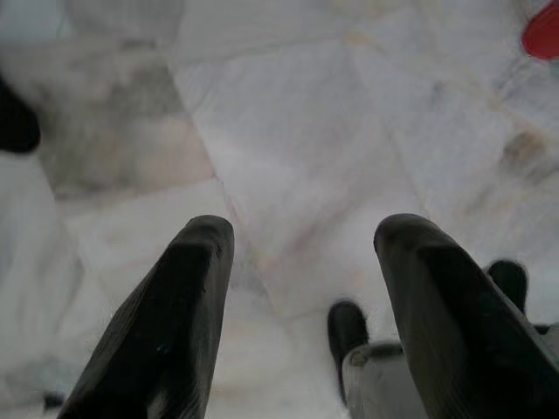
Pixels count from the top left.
<question>Are the camera and the spot at pixel [321, 188] separated by more than 36 inches? (Y/N)</question>
<answer>N</answer>
<question>What is the Euclidean distance between the spot at pixel [228, 175] and the spot at pixel [465, 236]?</question>
<answer>17.5 inches</answer>
<question>From this vantage point, how far off is the spot at pixel [56, 243]?</question>
<answer>26.4 inches</answer>
<question>Work out how far the spot at pixel [153, 30] is from the spot at pixel [56, 243].</question>
<answer>17.6 inches</answer>
<question>How far from the camera would you say the spot at pixel [465, 236] is?</question>
<answer>25.3 inches</answer>
<question>Estimate the camera's range to the spot at pixel [136, 99].</question>
<answer>26.9 inches</answer>
<question>Would you say the spot at pixel [298, 399] lies more than 13 inches from where the camera is? (Y/N)</question>
<answer>Y</answer>
<question>What is the depth value of the spot at pixel [228, 175]?</question>
<answer>26.1 inches</answer>
